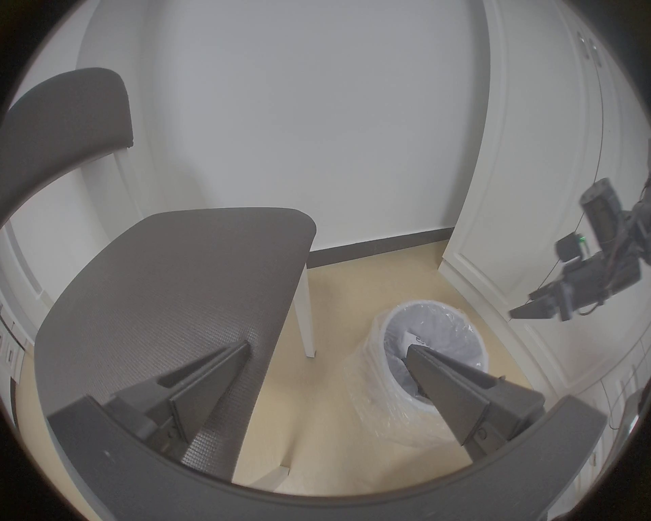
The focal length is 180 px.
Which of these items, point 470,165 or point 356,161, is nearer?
point 356,161

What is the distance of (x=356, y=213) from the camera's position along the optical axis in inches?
27.36

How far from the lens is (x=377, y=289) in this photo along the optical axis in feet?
2.26

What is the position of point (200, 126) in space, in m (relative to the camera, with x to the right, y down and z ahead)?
(-0.351, -0.377, 0.347)

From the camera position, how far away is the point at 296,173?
1.734 feet

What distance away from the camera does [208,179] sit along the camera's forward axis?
0.45 meters

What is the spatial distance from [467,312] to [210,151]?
1.08 metres

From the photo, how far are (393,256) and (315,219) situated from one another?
0.45 meters

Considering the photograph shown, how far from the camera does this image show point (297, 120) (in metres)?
0.42

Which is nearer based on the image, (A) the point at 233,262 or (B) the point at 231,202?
(A) the point at 233,262

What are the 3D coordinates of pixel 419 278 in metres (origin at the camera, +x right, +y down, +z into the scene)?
(0.430, 0.078, 0.738)

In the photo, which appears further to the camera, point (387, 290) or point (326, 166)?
point (387, 290)

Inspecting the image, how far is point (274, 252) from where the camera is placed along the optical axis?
0.16 meters

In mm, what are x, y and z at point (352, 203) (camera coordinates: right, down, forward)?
(106, -227, 659)

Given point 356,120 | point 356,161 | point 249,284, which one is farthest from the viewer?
point 356,161

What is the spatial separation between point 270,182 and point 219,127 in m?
0.23

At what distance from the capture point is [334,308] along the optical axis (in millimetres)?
622

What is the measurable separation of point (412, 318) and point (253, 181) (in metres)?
0.59

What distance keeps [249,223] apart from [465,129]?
0.99 meters

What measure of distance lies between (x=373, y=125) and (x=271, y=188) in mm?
404

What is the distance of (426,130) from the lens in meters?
0.53

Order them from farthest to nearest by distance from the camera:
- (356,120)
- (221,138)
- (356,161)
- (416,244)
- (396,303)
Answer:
1. (416,244)
2. (396,303)
3. (356,161)
4. (356,120)
5. (221,138)

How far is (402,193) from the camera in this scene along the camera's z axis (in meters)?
0.69
